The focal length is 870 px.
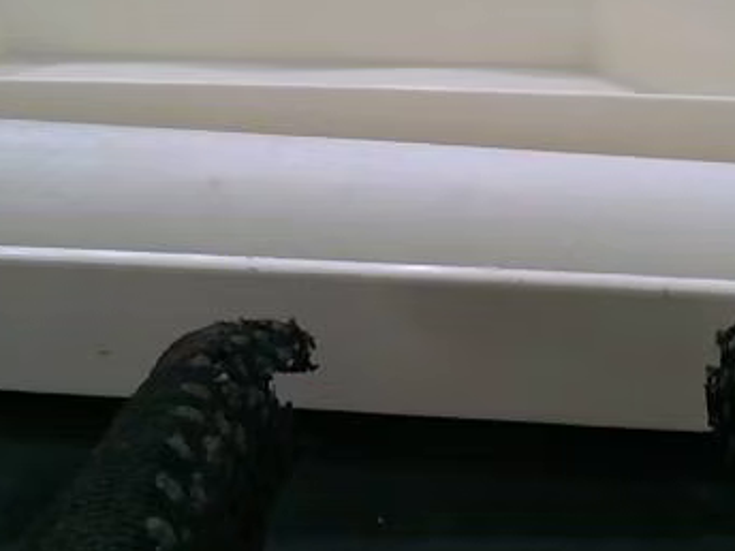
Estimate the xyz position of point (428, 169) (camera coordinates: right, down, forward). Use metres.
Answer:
(0.009, -0.015, 0.123)

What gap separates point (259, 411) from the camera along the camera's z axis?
0.085m

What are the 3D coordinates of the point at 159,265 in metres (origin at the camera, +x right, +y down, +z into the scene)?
(-0.027, -0.001, 0.114)

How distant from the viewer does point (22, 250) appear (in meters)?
0.119

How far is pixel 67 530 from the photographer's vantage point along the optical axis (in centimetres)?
6.1

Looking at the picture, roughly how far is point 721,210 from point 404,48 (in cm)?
10.9

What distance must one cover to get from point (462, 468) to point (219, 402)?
0.067m

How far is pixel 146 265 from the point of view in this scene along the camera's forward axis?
0.114 metres

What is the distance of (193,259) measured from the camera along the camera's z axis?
113mm

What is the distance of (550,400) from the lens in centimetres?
12.9

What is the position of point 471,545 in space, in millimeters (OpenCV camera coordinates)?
(16, 41, 129)

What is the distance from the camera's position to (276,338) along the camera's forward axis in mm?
94

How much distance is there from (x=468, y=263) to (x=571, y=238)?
0.048ft

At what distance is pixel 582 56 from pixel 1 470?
15.1cm

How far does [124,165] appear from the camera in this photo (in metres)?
0.129

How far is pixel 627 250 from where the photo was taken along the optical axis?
4.58 inches

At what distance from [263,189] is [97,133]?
0.102 ft

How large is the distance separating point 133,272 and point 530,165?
57mm
